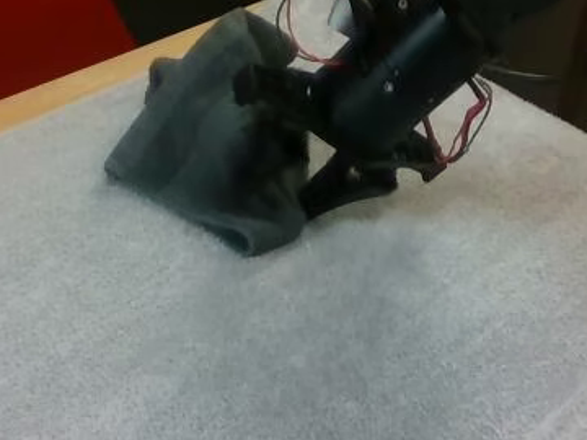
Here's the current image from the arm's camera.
farther of the spot at (348, 82) and the spot at (573, 211): The spot at (573, 211)
the spot at (227, 357) → the spot at (348, 82) length: 16.7 cm
the spot at (88, 305) depth from viewpoint: 57.1 cm
